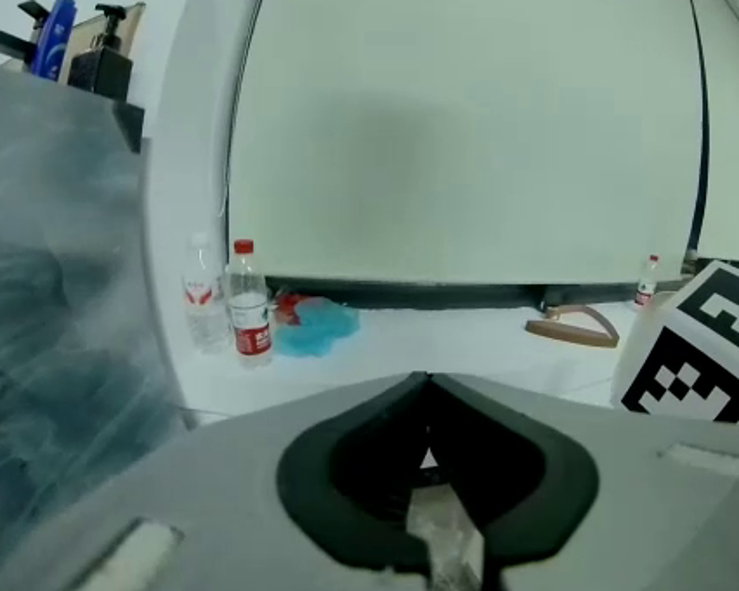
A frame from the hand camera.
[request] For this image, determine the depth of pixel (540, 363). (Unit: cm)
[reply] Roughly 50.1 centimeters from the viewpoint.
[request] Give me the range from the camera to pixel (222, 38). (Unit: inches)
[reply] Estimated at 13.0 inches.
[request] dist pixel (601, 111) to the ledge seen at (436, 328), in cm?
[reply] They're about 78.1 centimeters apart.
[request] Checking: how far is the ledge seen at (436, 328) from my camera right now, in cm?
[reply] About 65.5 centimeters from the camera.
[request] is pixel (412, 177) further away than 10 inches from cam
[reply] Yep
